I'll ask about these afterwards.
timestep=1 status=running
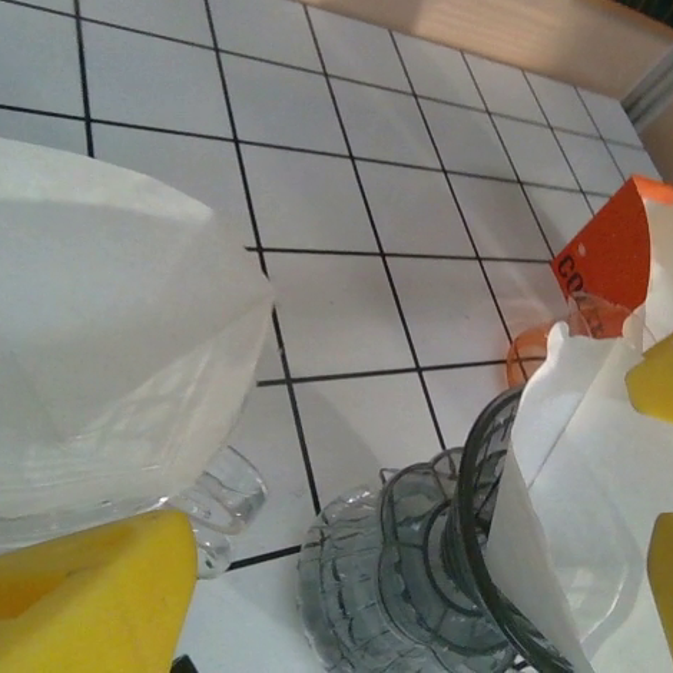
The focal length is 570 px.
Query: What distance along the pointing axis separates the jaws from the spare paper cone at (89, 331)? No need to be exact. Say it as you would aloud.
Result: nine centimetres
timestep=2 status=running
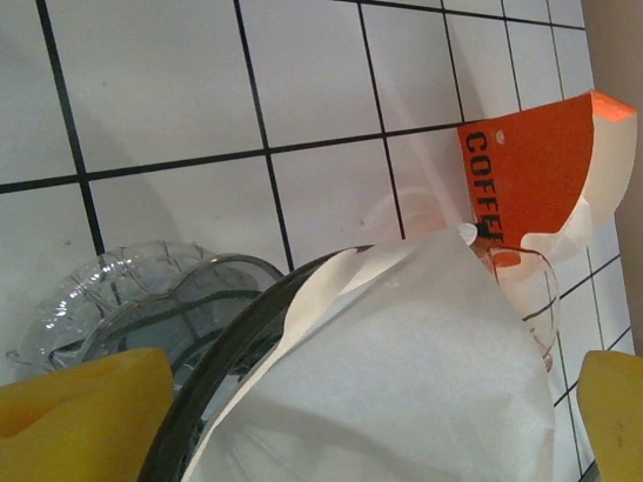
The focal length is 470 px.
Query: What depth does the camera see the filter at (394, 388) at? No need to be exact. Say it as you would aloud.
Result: twelve centimetres
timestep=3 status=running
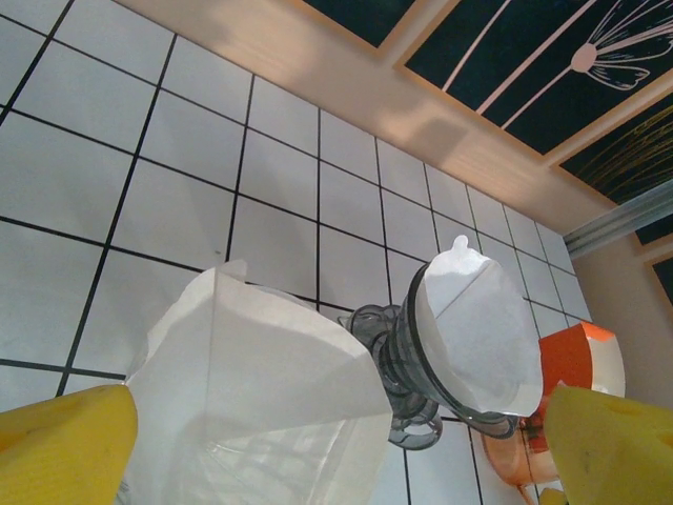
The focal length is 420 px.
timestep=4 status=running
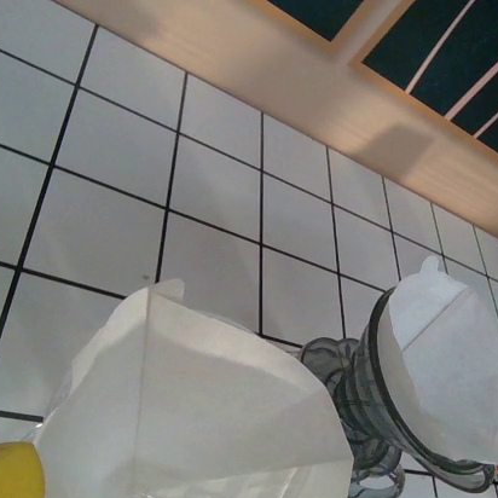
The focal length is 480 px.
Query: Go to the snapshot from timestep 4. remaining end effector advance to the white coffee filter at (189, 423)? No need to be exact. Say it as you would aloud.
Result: eight centimetres
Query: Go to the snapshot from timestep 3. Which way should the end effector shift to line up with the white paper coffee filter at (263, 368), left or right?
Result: left
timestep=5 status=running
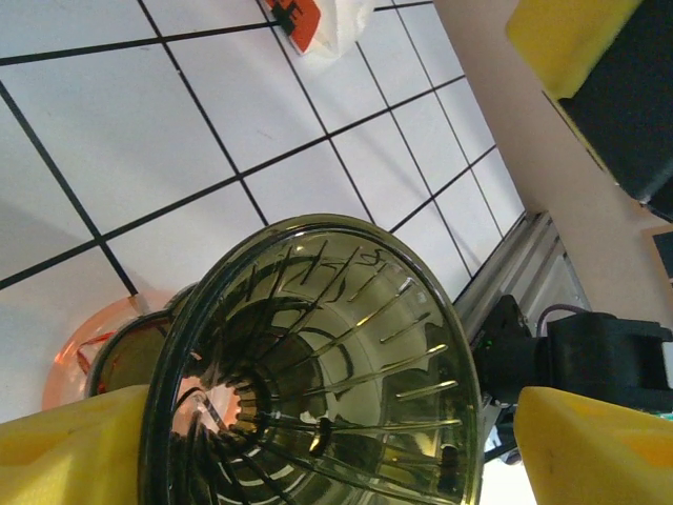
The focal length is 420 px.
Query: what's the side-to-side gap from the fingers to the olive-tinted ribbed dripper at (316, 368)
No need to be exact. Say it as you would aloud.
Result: left: one centimetre
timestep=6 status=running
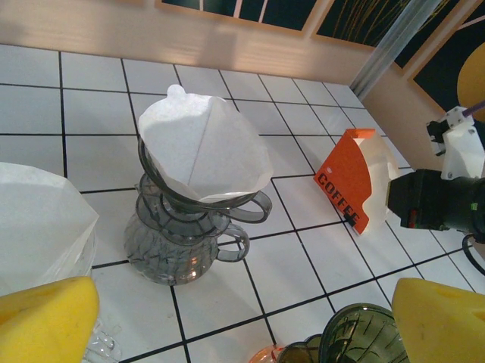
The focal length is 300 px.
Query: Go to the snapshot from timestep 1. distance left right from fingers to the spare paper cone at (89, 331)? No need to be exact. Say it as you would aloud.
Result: left: ten centimetres
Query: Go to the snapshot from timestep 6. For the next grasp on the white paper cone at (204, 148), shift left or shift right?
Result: left
